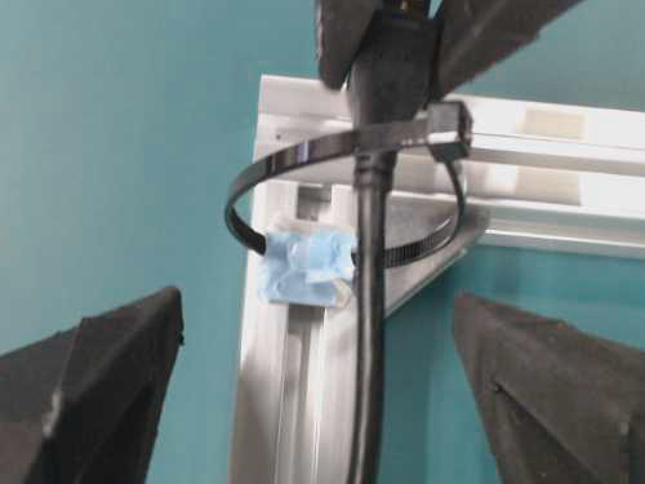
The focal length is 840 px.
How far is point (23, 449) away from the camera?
73 millimetres

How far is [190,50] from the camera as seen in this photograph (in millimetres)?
235

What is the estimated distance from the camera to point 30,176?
218 mm

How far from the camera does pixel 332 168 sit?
0.632 ft

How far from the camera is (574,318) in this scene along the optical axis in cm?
22.1

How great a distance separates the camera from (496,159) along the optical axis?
0.203 metres

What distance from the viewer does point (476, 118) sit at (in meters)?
0.204

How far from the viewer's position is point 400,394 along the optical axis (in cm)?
21.0

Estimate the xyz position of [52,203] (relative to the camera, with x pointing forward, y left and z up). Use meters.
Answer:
(0.216, 0.070, 0.010)

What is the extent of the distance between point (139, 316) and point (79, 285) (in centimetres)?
9.5

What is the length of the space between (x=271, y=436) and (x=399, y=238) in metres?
0.056

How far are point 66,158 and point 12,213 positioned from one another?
0.067ft

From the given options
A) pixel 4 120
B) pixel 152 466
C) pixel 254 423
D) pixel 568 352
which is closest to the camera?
pixel 568 352

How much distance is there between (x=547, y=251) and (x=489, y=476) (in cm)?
6.2

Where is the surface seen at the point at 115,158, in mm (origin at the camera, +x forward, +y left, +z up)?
(222, 55, 22)

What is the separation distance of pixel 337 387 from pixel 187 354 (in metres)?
0.045

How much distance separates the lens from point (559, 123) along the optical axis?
0.207m

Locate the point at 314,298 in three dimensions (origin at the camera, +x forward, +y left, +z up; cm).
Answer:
(18.3, 0.2, -1.2)

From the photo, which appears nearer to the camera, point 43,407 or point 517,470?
point 43,407

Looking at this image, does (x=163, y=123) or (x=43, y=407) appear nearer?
(x=43, y=407)

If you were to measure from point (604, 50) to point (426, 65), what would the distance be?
0.418 feet

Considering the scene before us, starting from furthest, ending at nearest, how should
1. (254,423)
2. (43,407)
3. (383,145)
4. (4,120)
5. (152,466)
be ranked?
(4,120) → (152,466) → (254,423) → (383,145) → (43,407)

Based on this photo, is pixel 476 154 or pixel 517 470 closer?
pixel 517 470
